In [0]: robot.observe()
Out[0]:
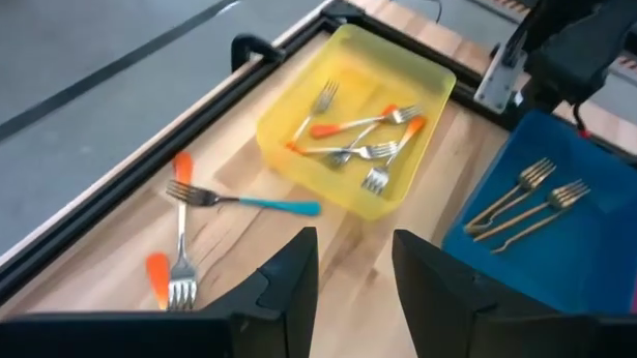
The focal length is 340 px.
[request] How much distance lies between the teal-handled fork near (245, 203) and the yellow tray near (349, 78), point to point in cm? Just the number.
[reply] 27
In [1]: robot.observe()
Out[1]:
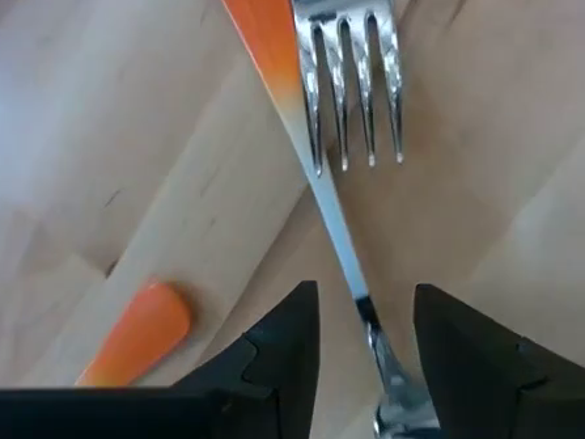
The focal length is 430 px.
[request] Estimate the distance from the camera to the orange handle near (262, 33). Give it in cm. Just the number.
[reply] 12
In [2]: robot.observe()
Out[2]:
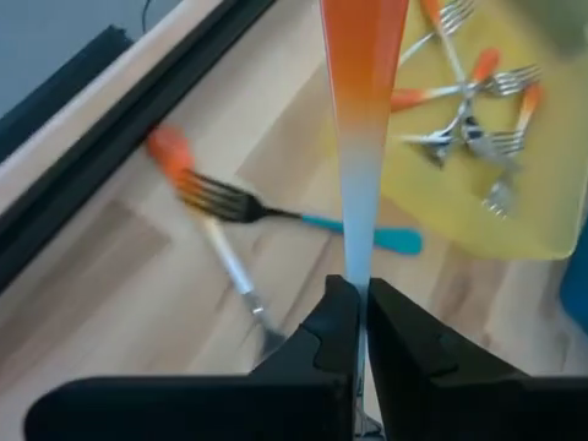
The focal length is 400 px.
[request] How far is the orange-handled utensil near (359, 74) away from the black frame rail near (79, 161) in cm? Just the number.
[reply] 18
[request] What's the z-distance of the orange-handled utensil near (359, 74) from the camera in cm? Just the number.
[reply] 8
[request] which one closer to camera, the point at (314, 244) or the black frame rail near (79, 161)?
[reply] black frame rail near (79, 161)
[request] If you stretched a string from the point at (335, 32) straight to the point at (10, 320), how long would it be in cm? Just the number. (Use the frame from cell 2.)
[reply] 21
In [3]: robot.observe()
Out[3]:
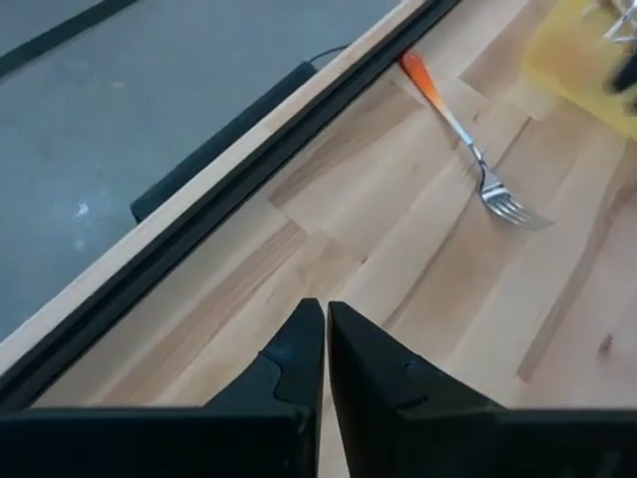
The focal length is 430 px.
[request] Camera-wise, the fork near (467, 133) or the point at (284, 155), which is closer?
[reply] point at (284, 155)
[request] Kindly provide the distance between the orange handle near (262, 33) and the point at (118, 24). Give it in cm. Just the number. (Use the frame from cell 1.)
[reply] 5
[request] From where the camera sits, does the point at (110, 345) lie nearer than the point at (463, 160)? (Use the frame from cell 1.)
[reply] no
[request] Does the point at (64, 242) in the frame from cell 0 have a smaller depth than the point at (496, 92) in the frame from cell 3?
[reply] yes
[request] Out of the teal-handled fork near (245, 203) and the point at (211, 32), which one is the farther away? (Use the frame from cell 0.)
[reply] point at (211, 32)
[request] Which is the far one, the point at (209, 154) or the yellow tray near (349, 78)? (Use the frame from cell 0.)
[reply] yellow tray near (349, 78)
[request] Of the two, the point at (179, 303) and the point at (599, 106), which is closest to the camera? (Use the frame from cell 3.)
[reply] point at (179, 303)
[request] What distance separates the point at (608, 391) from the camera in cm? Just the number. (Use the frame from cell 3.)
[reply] 33
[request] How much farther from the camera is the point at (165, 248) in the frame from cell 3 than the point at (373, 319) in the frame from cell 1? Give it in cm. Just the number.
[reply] 16
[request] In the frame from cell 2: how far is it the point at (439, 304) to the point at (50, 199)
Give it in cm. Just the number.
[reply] 25
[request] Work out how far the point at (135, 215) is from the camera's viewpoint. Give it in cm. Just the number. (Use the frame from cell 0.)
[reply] 37
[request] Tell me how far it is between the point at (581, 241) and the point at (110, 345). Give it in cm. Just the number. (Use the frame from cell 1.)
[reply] 15
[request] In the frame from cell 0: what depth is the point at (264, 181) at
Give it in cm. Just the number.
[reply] 42
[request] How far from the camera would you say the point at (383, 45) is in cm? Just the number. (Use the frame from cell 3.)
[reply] 39
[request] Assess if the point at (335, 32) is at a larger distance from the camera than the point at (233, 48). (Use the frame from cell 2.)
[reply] no
